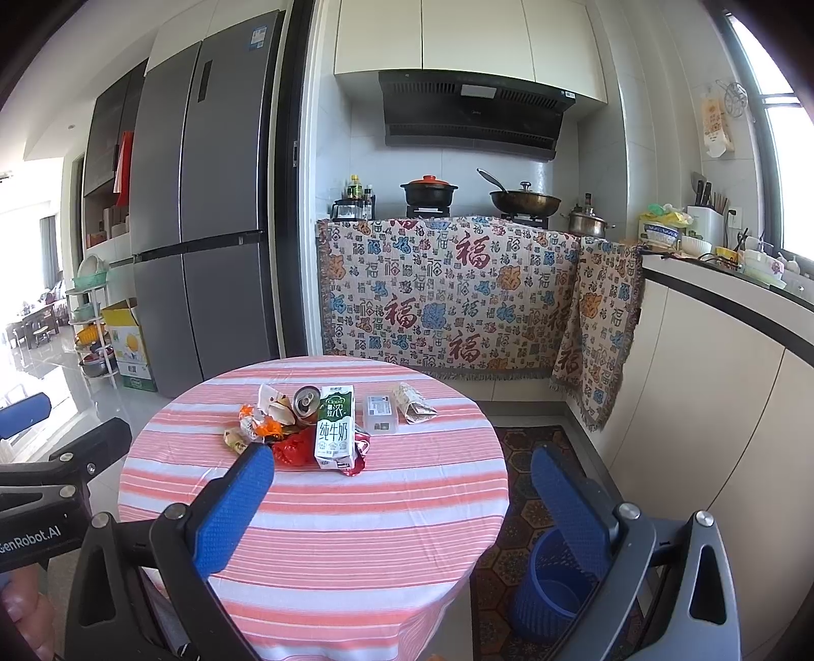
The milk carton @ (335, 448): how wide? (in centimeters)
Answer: Somewhere near 5.5 cm.
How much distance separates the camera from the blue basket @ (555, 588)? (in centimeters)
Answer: Roughly 54.1 cm from the viewpoint.
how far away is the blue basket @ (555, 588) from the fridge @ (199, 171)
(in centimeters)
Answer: Looks like 183.1 cm.
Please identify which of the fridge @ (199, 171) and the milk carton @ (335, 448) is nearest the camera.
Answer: I'd say the milk carton.
